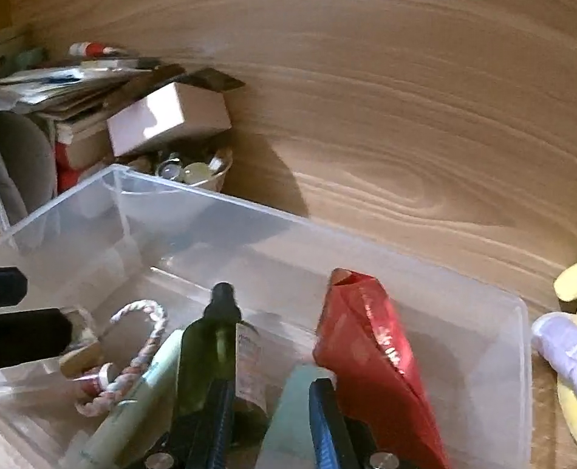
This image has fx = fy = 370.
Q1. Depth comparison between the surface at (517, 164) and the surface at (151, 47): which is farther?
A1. The surface at (151, 47)

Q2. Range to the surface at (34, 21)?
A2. Around 337 mm

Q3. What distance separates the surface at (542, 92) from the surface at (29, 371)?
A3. Around 362 mm

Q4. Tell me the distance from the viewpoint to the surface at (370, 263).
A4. Around 185 mm

